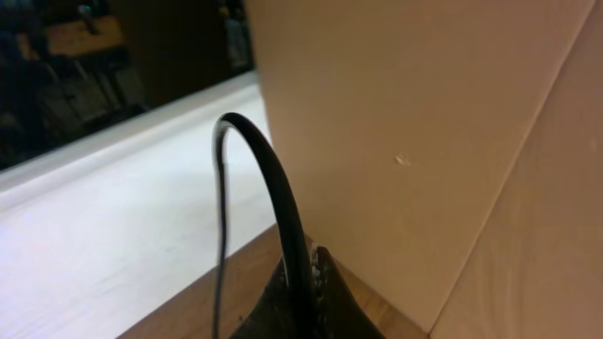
Tell me which of the spot at pixel (x=120, y=188) and the spot at pixel (x=536, y=61) is more distant from the lens.
the spot at pixel (x=120, y=188)
Is the spot at pixel (x=562, y=88) at less than 50 cm from the camera? Write 1 for yes and 0 for no.
1
The spot at pixel (x=218, y=105) and the spot at pixel (x=204, y=33): how much farther off is the second one, in centimeters?
8.9 cm
The spot at pixel (x=208, y=207) is how far from the camera, in centimeters?
61.5 cm
In three-dimensional space, how far apart are the spot at pixel (x=536, y=61) and the spot at pixel (x=562, y=88), in centimeters?
2.8 cm
Measure the straight-line distance from the spot at pixel (x=218, y=105) to the spot at pixel (x=204, y=33). In centimeters, please.
19.6 cm
